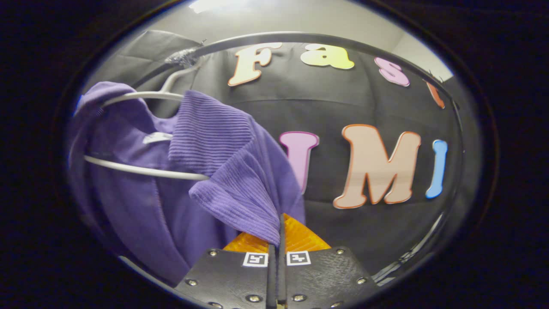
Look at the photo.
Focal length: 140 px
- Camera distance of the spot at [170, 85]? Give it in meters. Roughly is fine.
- 0.41 meters
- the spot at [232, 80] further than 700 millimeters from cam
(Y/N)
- N
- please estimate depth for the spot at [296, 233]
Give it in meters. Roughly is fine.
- 0.10 meters
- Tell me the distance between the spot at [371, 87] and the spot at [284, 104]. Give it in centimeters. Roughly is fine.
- 36 centimeters
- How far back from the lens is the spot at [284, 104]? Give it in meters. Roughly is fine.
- 0.44 meters
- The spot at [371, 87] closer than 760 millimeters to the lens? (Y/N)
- Y
